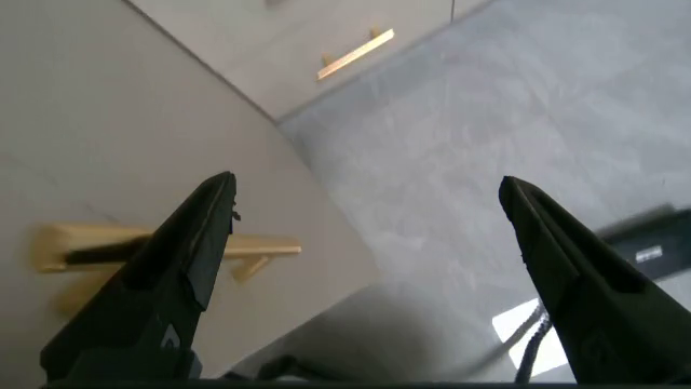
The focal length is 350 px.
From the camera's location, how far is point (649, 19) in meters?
0.676

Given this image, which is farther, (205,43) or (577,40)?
(577,40)

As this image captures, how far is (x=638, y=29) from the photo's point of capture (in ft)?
2.229

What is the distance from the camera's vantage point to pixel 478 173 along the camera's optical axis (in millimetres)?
729

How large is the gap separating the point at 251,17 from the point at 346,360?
66.7 cm

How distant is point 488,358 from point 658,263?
0.336 metres

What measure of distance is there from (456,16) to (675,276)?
0.602 metres

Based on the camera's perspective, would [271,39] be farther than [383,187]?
No

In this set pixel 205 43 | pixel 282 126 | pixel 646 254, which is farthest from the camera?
pixel 282 126

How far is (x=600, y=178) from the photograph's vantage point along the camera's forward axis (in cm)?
66.4

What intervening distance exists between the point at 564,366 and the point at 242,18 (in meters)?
0.783

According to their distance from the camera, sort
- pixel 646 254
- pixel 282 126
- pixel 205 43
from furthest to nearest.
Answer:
pixel 282 126, pixel 646 254, pixel 205 43

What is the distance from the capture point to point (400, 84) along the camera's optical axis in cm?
79.6

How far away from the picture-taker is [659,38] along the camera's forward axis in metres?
0.666

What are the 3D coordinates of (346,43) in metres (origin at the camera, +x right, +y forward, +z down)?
(0.003, 0.593, -0.250)

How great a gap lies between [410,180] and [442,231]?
4.95 inches

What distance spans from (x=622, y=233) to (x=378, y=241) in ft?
1.481

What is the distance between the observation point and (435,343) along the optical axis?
0.711 metres

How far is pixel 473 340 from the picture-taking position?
69.2 centimetres

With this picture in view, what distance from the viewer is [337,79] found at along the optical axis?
68.7 cm

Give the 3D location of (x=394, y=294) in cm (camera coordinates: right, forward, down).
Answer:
(10.6, 74.5, 21.4)

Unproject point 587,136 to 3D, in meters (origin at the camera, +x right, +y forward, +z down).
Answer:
(0.471, 0.680, -0.109)
